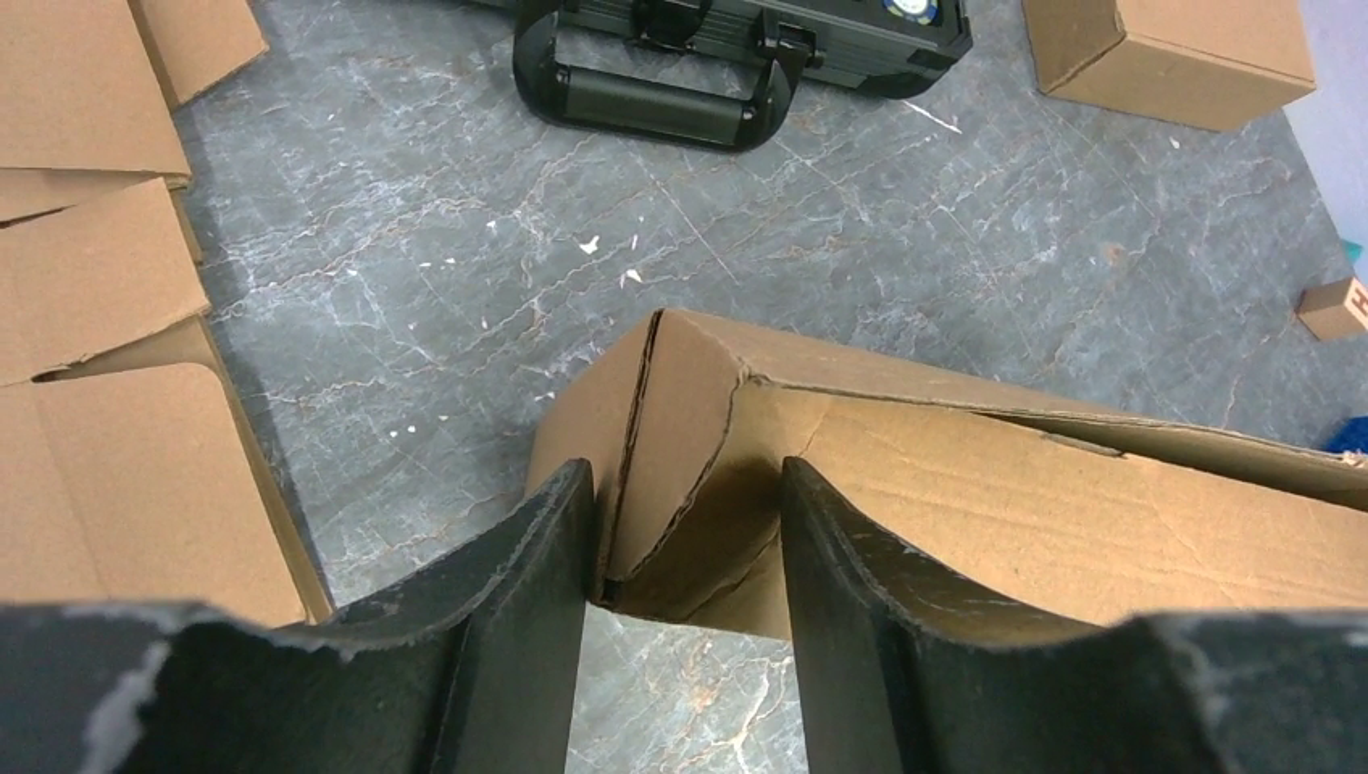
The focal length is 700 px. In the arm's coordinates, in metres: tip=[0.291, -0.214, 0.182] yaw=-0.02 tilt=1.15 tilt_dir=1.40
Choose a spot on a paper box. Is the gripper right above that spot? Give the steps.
Paper box: pixel (144, 515)
Where the gripper would land: (686, 476)
Error right in the image ≈ -0.148 m
Error up in the image ≈ -0.003 m
Image right, in the arm's axes = (cos(yaw), sin(yaw)) = (cos(-0.02), sin(-0.02)) = (1.000, -0.020)
Image up, in the arm's axes = (-sin(yaw), cos(yaw)) = (0.020, 1.000)
Move = error right * image right + error up * image up = -0.148 * (1.000, -0.020) + (-0.003) * (0.020, 1.000) = (-0.148, 0.000) m
Target = tip + move = (0.291, -0.214) + (-0.148, 0.000) = (0.143, -0.214) m
Length of the move = sqrt((-0.148)^2 + 0.000^2) = 0.148 m
Lined up (within 0.02 m)? 0.148 >= 0.02, so no
